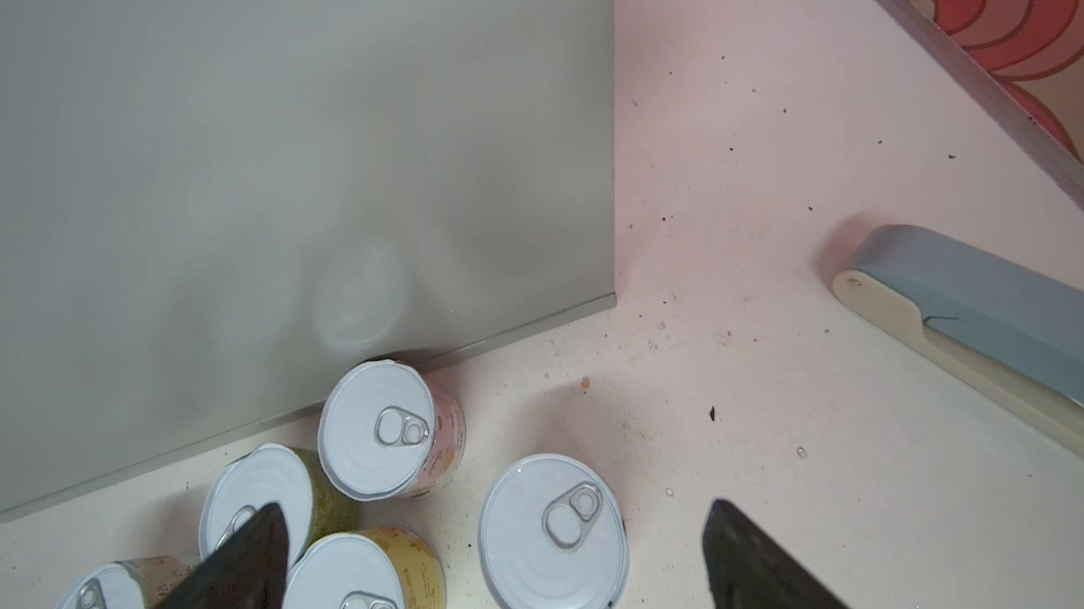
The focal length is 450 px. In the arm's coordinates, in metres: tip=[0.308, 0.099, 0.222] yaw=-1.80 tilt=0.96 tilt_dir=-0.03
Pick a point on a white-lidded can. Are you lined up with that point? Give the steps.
White-lidded can: pixel (552, 534)
Spot straight below the gripper: (565, 518)
Error right in the image ≈ -0.007 m
Error up in the image ≈ -0.007 m
Image right, in the arm's axes = (cos(yaw), sin(yaw)) = (cos(-1.80), sin(-1.80)) = (-0.227, -0.974)
Image up, in the arm's axes = (-sin(yaw), cos(yaw)) = (0.974, -0.227)
Move = error right × image right + error up × image up = -0.007 × (-0.227, -0.974) + (-0.007) × (0.974, -0.227) = (-0.005, 0.008) m
Target = tip + move = (0.308, 0.099) + (-0.005, 0.008) = (0.303, 0.107) m
Distance to move = √((-0.005)² + 0.008²) = 0.009 m
Lined up (within 0.02 m)? 0.009 < 0.02, so yes
